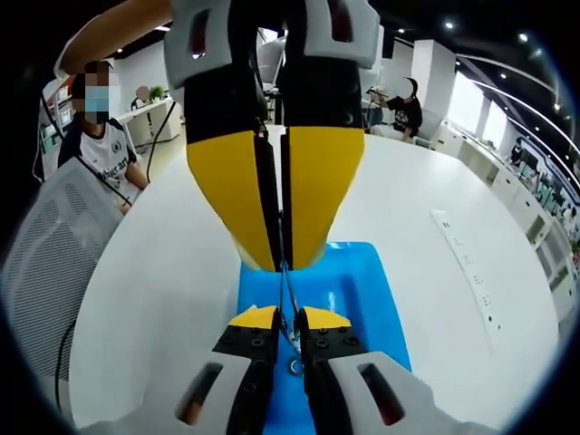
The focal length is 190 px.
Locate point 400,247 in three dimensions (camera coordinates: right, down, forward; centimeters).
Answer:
(15.2, 3.8, 24.0)

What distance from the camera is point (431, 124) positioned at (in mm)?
1573

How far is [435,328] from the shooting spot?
0.150 meters

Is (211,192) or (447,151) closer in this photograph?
(211,192)

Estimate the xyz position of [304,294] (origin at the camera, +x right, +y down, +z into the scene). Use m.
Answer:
(0.013, 0.074, 0.185)

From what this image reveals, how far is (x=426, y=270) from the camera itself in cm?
21.1

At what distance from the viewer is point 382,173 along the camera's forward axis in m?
0.398

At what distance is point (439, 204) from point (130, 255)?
57.6 cm

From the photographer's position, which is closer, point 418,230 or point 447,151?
point 418,230

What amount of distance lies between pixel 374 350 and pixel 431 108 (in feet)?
14.392

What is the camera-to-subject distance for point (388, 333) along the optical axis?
120 millimetres

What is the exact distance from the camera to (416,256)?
229 mm

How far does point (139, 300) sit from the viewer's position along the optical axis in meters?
0.154

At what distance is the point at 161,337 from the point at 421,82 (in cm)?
450.6

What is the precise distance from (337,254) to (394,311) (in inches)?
3.00

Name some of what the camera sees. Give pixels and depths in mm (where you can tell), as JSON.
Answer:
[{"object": "blue container", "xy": [362, 290], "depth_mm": 172}, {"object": "office chair", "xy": [54, 263]}, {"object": "washer", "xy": [296, 367], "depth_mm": 130}]

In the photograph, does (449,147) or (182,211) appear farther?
(449,147)

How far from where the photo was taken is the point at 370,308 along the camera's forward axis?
0.155 meters
